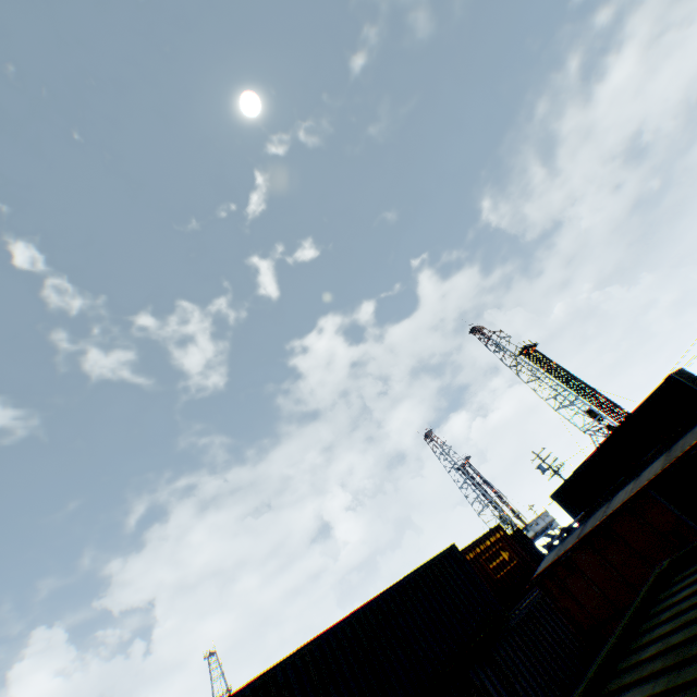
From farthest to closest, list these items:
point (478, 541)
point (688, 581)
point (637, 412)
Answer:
point (637, 412) > point (478, 541) > point (688, 581)

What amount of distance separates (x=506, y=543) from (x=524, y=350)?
46496mm

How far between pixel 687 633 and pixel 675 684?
0.66 m

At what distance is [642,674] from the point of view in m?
2.72

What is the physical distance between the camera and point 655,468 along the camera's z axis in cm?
873

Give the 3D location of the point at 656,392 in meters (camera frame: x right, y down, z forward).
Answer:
(18.28, 2.62, 20.70)

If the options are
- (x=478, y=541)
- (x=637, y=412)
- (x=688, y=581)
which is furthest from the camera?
(x=637, y=412)

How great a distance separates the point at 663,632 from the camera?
305 centimetres

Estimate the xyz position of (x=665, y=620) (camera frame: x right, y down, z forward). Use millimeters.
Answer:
(2973, 2545, 3264)

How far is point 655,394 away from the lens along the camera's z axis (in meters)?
20.8

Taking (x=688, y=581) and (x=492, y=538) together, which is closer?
(x=688, y=581)

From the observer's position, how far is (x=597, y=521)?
9.66 meters

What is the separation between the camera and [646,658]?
2.92 m

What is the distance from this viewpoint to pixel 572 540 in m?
10.4

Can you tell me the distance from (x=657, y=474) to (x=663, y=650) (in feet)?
24.3

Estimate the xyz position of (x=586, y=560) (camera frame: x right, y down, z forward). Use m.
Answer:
(6.76, 6.02, 9.91)

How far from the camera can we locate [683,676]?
7.54 ft

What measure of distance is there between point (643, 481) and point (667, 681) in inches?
326

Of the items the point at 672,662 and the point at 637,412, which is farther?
the point at 637,412

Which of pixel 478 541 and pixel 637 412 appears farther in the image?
pixel 637 412

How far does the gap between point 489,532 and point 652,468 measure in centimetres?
1201

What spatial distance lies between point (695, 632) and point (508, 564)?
18.1 meters

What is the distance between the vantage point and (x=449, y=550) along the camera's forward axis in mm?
14469
